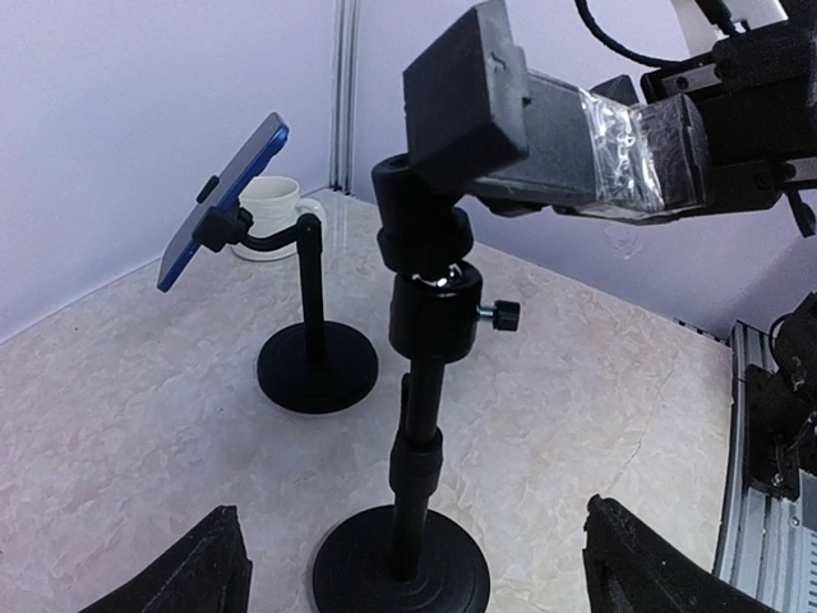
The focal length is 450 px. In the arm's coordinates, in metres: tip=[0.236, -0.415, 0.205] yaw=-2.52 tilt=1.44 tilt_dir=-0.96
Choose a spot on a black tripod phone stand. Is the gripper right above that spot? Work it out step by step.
Black tripod phone stand: pixel (398, 558)
Going straight down, the gripper lands: below the image
Error right in the image ≈ 0.004 m
Error up in the image ≈ 0.062 m
Image right, in the arm's axes = (cos(yaw), sin(yaw)) = (cos(-2.52), sin(-2.52)) = (-0.813, -0.582)
Image up, in the arm's axes = (-sin(yaw), cos(yaw)) = (0.582, -0.813)
Move = error right · image right + error up · image up = 0.004 · (-0.813, -0.582) + 0.062 · (0.582, -0.813) = (0.033, -0.053) m
Target = tip + move = (0.236, -0.415) + (0.033, -0.053) = (0.269, -0.468) m
Length of the move = √(0.033² + (-0.053)²) = 0.062 m
Lined up (within 0.02 m)? 0.062 ≥ 0.02, so no
